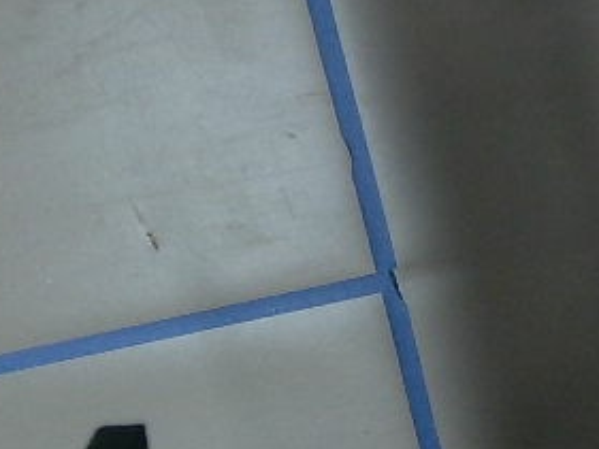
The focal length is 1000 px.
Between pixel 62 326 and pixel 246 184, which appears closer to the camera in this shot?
pixel 246 184

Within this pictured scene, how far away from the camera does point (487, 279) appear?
462 mm

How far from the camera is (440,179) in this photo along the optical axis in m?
0.445

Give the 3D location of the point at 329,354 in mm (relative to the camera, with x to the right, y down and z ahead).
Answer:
(15, 62, 483)

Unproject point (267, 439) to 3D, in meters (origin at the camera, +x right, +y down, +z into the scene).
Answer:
(-0.015, 0.105, 0.504)

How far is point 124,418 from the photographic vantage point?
506mm

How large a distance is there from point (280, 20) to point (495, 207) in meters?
0.128

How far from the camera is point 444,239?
456 millimetres

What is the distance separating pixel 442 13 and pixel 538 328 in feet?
0.516

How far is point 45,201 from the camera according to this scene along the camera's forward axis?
464 mm

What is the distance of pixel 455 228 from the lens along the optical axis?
0.453 m

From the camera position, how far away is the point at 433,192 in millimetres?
447

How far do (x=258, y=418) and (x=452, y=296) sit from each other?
114 millimetres

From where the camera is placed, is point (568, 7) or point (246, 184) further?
point (246, 184)

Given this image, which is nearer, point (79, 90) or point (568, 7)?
point (568, 7)

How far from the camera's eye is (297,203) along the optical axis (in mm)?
454

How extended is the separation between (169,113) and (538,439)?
0.779 ft

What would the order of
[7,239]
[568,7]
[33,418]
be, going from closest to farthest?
[568,7] → [7,239] → [33,418]

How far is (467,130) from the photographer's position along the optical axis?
0.435m

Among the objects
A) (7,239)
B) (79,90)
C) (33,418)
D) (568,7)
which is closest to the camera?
(568,7)

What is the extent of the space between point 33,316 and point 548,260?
0.800 ft

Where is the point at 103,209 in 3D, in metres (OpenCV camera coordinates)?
(-0.089, -0.007, 0.463)
